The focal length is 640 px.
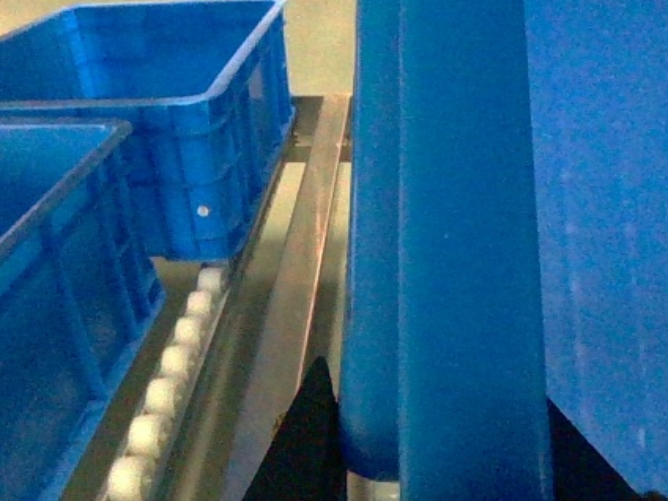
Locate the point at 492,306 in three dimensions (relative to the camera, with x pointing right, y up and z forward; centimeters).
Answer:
(1.7, -0.6, 6.7)

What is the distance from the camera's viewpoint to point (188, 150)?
53.8 centimetres

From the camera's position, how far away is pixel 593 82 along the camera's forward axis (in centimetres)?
24.6

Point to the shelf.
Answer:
(156, 399)

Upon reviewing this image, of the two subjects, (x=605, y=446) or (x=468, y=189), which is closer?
(x=468, y=189)

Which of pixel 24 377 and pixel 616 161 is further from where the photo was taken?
pixel 24 377

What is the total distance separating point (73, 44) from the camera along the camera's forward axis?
35.43 inches

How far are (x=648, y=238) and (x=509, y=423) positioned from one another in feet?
0.62

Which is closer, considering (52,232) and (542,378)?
(542,378)

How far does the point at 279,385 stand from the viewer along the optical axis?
44.3 centimetres

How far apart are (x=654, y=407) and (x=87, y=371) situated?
0.36 m

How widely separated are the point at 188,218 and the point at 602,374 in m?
0.43

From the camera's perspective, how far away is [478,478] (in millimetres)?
65

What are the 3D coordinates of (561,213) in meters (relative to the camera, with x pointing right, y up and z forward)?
(0.086, 0.014, 0.238)

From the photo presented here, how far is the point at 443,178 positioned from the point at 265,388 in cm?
38.7

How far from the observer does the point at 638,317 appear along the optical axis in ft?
0.72

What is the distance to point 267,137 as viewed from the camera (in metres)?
0.75

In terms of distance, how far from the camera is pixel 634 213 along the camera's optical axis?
230mm
